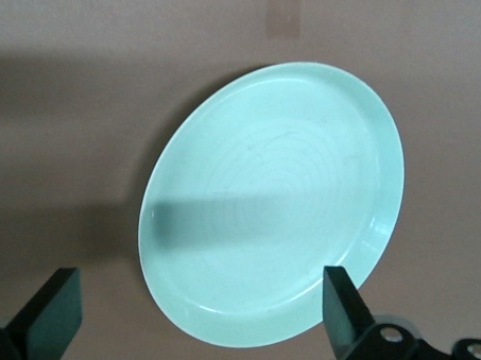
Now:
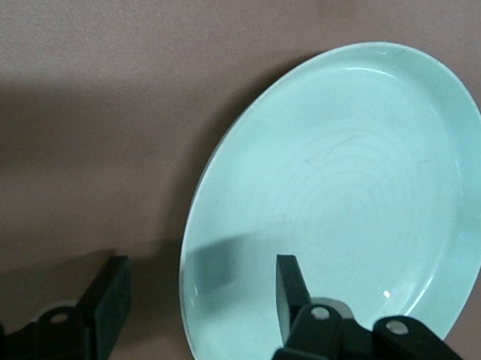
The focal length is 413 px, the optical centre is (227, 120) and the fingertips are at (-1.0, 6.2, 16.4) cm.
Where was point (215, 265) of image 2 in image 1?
[169, 219]
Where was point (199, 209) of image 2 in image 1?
[158, 177]
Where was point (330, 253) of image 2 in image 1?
[264, 221]
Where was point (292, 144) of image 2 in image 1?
[238, 134]
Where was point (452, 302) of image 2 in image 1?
[362, 269]
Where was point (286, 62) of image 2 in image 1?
[238, 70]
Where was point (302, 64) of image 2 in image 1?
[247, 74]
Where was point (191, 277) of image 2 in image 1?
[149, 225]
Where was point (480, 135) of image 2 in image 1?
[395, 144]
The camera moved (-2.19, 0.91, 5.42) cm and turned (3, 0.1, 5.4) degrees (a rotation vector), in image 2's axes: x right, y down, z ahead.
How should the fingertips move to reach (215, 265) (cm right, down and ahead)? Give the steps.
Same point in image 1: (169, 219)
Lens distortion: small
With the camera's turn undone = (169, 219) rotated by (-3, -0.1, -5.4) degrees = (178, 247)
Shift in x = 178 − 215 = -37 px
Pixels from centre = 178 − 227 = -49 px
Depth = (focal length × move right − pixels from centre × move ahead) ÷ shift = (413 × (-2.19) − (-49) × 5.42) ÷ (-37) = (-904.47 − (-265.58)) ÷ (-37) = -638.89 ÷ (-37) = 17.3 cm
Right of the camera = (x − centre x) × depth ÷ focal length = (215 − 227) × 17.3 ÷ 413 = -0.5 cm
Down from the camera = (y − centre y) × depth ÷ focal length = (265 − 120) × 17.3 ÷ 413 = 6.1 cm
From the fingertips = (right, down, depth) − fingertips = (-0.5, 6.1, 17.3) − (-1.0, 6.2, 16.4) = (0.5, -0.1, 0.9) cm
Would closing now pinch that exact spot? maybe
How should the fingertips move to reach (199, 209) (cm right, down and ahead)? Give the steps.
Same point in image 1: (158, 177)
Lens distortion: small
With the camera's turn undone = (158, 177) rotated by (-3, -0.1, -5.4) degrees = (163, 206)
Shift in x = 163 − 199 = -36 px
Pixels from centre = 163 − 227 = -64 px
Depth = (focal length × move right − pixels from centre × move ahead) ÷ shift = (413 × (-2.19) − (-64) × 5.42) ÷ (-36) = (-904.47 − (-346.88)) ÷ (-36) = -557.59 ÷ (-36) = 15.5 cm
Right of the camera = (x − centre x) × depth ÷ focal length = (199 − 227) × 15.5 ÷ 413 = -1.1 cm
Down from the camera = (y − centre y) × depth ÷ focal length = (209 − 120) × 15.5 ÷ 413 = 3.3 cm
From the fingertips = (right, down, depth) − fingertips = (-1.1, 3.3, 15.5) − (-1.0, 6.2, 16.4) = (-0.1, -2.9, -0.9) cm
Would closing now pinch that exact spot? no
